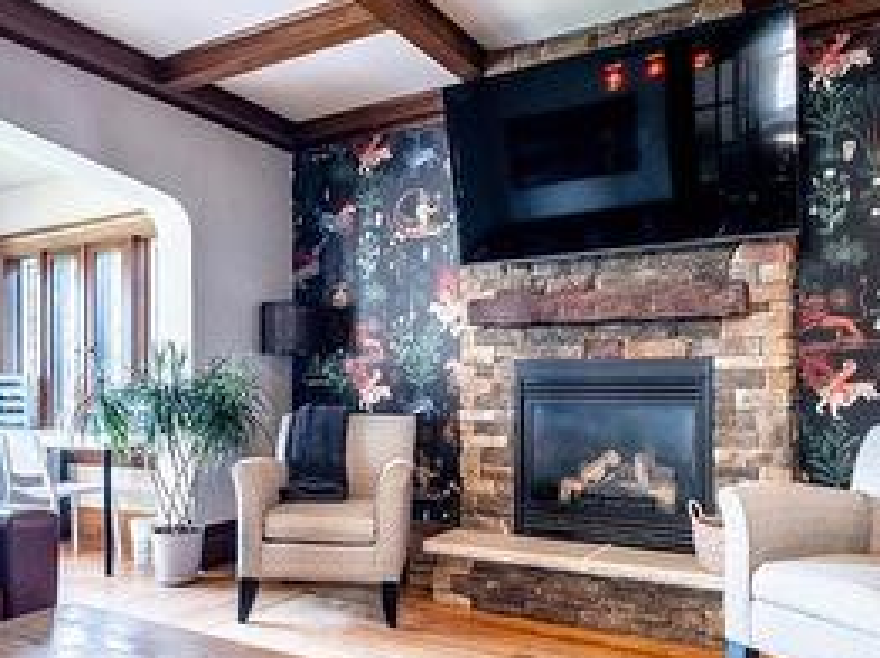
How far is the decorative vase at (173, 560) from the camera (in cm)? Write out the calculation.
Endpoints: (177, 528), (177, 586)
Physical size ≈ 30.1 cm
Apparent size = 586 − 528 = 58 px
Focal length ≈ 790 px
Depth = focal length × physical size / apparent size = 790 × 30.1 / 58 = 410.0 cm
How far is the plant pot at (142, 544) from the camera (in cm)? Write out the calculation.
Endpoints: (141, 516), (141, 571)
Physical size ≈ 30.6 cm
Apparent size = 571 − 516 = 55 px
Depth = focal length × physical size / apparent size = 790 × 30.6 / 55 = 439.5 cm
